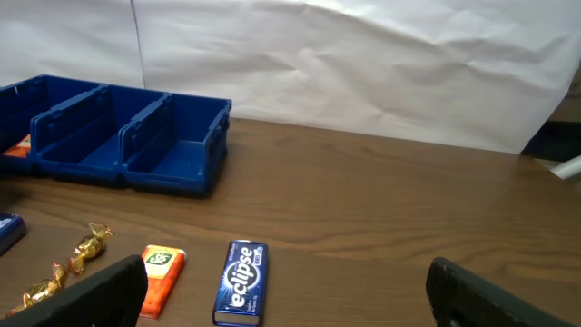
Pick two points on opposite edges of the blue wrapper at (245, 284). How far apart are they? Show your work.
Physical span ≈ 3.8 cm
Edges: (220, 281), (265, 287)
Span in the image = √((265 - 220)² + (287 - 281)²) = 45 px
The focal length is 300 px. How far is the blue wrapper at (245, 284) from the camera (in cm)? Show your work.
Distance = focal length × physical span / span in the image = 300 × 3.8 / 45 = 25.3 cm
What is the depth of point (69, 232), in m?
0.304
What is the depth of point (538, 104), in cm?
58.3
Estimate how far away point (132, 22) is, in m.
0.518
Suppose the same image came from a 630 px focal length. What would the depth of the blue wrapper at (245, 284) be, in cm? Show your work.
Distance = focal length × physical span / span in the image = 630 × 3.8 / 45 = 53.2 cm
